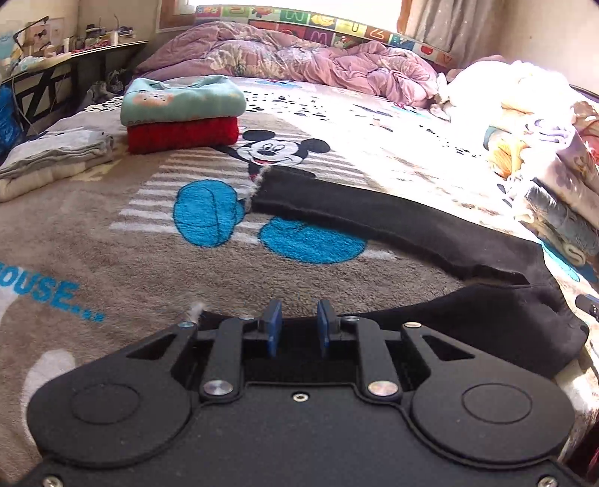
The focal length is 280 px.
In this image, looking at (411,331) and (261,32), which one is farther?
(261,32)

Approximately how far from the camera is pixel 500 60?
1.058m

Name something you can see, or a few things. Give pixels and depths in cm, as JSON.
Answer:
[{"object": "black trousers", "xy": [374, 213], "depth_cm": 32.6}, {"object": "Mickey Mouse blanket", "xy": [123, 259], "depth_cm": 21.6}]

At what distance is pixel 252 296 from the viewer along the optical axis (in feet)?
0.707

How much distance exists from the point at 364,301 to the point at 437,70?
6.274 feet

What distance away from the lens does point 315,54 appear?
123.1 centimetres

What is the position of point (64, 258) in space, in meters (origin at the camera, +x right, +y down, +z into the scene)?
(-0.229, 0.017, 0.197)

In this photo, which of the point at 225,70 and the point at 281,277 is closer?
the point at 281,277

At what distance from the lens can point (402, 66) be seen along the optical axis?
4.128ft

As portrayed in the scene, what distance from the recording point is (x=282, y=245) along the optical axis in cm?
26.7

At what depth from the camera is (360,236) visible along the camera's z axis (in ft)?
0.975

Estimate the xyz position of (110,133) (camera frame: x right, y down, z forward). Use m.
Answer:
(-0.388, -0.220, 0.439)

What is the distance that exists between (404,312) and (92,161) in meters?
0.465

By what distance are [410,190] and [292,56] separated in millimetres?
1194

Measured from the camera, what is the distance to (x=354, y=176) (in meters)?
0.416

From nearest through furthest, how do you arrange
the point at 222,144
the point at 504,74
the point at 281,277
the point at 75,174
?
the point at 281,277, the point at 75,174, the point at 222,144, the point at 504,74

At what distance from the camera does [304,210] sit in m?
0.306

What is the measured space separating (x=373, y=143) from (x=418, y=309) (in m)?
0.450
